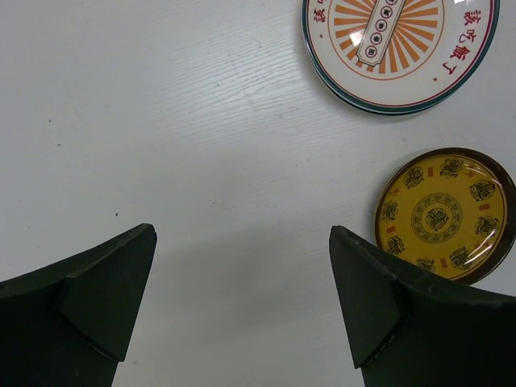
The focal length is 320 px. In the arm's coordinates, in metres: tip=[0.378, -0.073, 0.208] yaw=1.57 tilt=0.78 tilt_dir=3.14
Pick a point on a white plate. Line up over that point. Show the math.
White plate: pixel (399, 48)
Spot straight below the gripper: (247, 193)
Gap right in the image ~ 0.147 m
Gap up in the image ~ 0.144 m
Image right, in the arm's axes = (cos(yaw), sin(yaw)) = (cos(1.57), sin(1.57)) = (0.001, 1.000)
Image up, in the arm's axes = (-sin(yaw), cos(yaw)) = (-1.000, 0.001)
Move = gap right * image right + gap up * image up = 0.147 * (0.001, 1.000) + 0.144 * (-1.000, 0.001) = (-0.144, 0.147) m
Target = tip + move = (0.378, -0.073) + (-0.144, 0.147) = (0.234, 0.074) m
Distance to move = sqrt((-0.144)**2 + 0.147**2) = 0.206 m
Already lined up (within 0.02 m)? 0.206 >= 0.02, so no
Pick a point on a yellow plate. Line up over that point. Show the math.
Yellow plate: pixel (446, 214)
Spot straight below the gripper: (247, 193)
Gap right in the image ~ 0.211 m
Gap up in the image ~ -0.020 m
Image right, in the arm's axes = (cos(yaw), sin(yaw)) = (cos(1.57), sin(1.57)) = (0.001, 1.000)
Image up, in the arm's axes = (-sin(yaw), cos(yaw)) = (-1.000, 0.001)
Move = gap right * image right + gap up * image up = 0.211 * (0.001, 1.000) + (-0.020) * (-1.000, 0.001) = (0.020, 0.211) m
Target = tip + move = (0.378, -0.073) + (0.020, 0.211) = (0.398, 0.138) m
Distance to move = sqrt(0.020**2 + 0.211**2) = 0.212 m
Already lined up (within 0.02 m)? 0.212 >= 0.02, so no
